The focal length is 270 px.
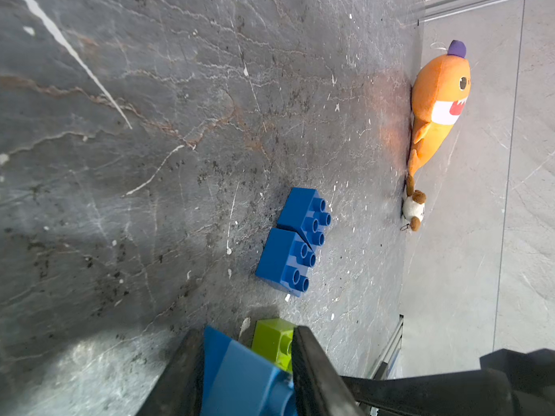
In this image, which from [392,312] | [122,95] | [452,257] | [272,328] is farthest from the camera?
[452,257]

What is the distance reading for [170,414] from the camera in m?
0.06

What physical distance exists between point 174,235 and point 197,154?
0.119ft

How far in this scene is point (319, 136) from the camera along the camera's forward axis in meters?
0.23

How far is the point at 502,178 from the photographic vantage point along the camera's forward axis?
64.0cm

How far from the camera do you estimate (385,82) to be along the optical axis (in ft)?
1.31

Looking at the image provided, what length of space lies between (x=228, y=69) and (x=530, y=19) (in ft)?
2.56

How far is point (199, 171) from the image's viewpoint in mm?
124

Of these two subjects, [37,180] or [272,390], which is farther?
[272,390]

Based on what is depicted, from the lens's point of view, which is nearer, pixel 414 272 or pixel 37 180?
pixel 37 180

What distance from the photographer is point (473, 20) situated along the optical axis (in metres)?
0.65

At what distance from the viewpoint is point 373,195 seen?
0.39 m

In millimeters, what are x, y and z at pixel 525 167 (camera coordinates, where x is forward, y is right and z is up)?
(621, 507, 81)

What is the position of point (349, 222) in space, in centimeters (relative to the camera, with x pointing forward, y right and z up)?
(31.8, 7.9, -1.4)

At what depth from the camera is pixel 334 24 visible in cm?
23.6

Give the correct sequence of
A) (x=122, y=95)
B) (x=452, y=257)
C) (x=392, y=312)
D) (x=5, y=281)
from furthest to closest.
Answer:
(x=452, y=257) → (x=392, y=312) → (x=122, y=95) → (x=5, y=281)

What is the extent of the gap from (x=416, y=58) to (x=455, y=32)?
169 mm

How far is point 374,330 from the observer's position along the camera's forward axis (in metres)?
0.48

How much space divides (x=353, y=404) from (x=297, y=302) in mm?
162

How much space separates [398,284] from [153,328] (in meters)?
0.64

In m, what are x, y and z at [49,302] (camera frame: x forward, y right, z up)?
(0.078, -0.072, -0.028)

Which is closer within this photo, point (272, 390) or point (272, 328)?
point (272, 390)

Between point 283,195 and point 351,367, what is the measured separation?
0.967ft
